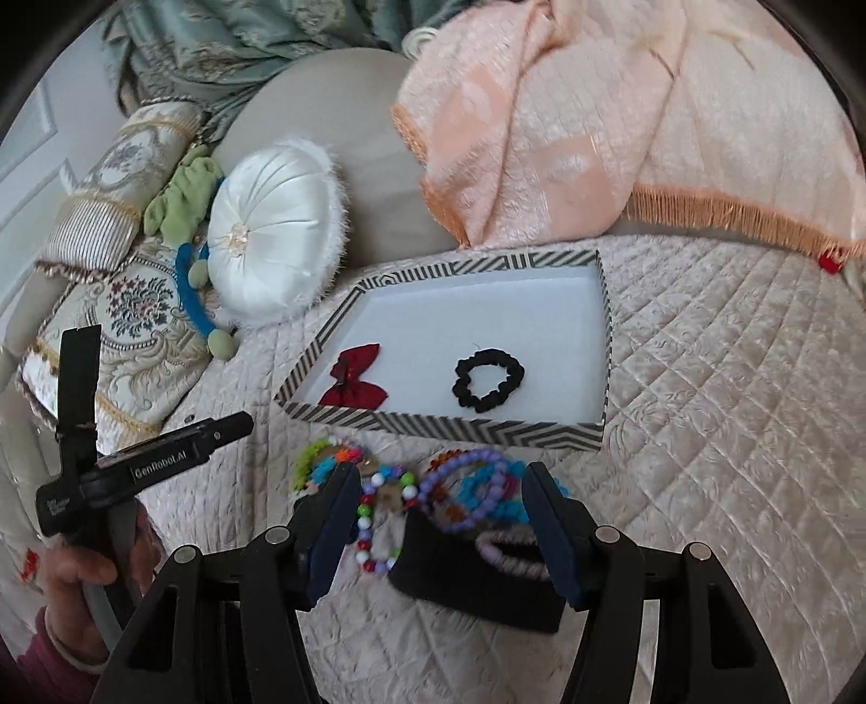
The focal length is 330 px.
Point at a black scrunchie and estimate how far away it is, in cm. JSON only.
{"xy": [488, 358], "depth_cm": 30.2}
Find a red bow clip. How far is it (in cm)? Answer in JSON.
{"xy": [350, 392], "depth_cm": 33.1}
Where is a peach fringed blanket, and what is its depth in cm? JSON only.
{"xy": [548, 121], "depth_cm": 32.4}
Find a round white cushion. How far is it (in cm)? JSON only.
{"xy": [277, 216], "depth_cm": 47.4}
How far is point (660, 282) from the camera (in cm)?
30.3
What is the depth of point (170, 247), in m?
0.594
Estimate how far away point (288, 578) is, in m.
0.061
